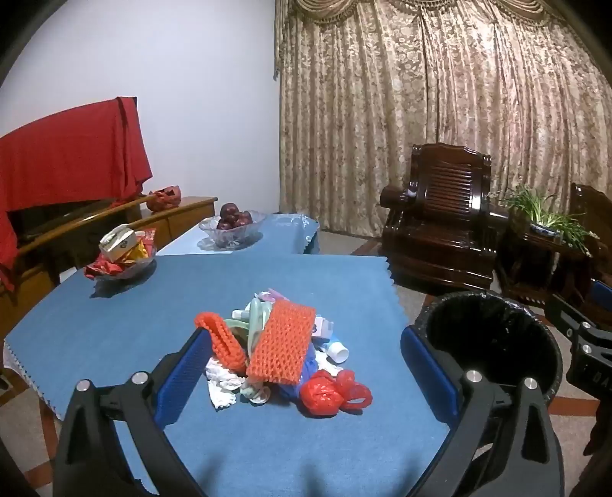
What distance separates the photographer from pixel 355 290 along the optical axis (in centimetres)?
55.1

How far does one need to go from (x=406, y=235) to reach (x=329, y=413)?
50.83 inches

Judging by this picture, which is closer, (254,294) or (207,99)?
(254,294)

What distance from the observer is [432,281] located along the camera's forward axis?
131.3 cm

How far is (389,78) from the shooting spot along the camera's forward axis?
161.2 centimetres

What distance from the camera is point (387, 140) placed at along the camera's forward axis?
76.02 inches

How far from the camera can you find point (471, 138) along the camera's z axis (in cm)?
142.8

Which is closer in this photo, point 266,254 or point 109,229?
point 266,254

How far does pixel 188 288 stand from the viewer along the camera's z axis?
57.5 centimetres

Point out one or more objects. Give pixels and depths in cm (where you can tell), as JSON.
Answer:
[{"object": "red plastic bag", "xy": [329, 392], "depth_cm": 26.2}, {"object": "small white tube", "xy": [339, 350], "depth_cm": 34.5}, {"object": "red cloth", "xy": [69, 164]}, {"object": "blue tablecloth", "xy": [115, 325], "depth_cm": 41.3}]

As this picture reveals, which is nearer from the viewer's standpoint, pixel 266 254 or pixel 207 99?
pixel 266 254

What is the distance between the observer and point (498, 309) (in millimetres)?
398

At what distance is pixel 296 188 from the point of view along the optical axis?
2651 millimetres

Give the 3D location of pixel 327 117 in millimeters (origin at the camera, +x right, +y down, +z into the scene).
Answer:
(228, -1489, 2128)

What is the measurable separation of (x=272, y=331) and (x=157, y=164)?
1769mm

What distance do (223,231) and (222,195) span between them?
4.910 ft

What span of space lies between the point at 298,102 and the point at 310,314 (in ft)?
8.692

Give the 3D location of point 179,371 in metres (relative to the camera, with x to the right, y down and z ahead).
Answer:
(-0.051, 0.045, 0.077)
